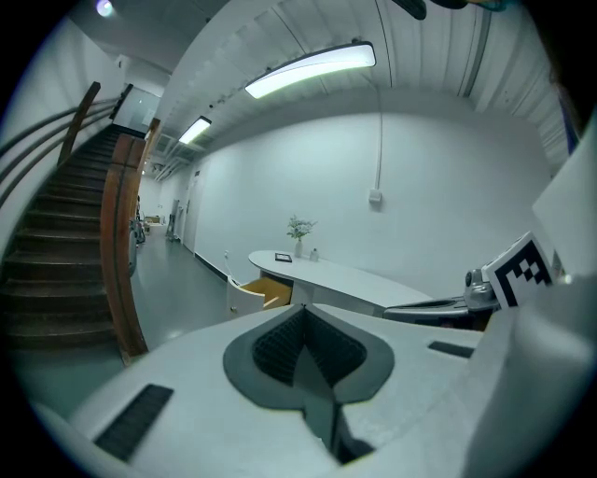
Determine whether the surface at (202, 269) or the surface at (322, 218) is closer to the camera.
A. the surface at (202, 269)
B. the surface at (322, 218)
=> B
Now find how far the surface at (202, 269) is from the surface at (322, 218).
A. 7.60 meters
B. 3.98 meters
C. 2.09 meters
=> C
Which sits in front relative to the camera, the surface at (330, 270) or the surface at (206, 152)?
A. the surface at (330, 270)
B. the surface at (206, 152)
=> A
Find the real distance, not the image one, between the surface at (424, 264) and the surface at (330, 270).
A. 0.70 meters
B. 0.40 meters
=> A
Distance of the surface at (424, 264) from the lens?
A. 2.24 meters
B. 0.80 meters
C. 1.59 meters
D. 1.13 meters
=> B
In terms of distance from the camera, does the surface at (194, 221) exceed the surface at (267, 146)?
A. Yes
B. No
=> A
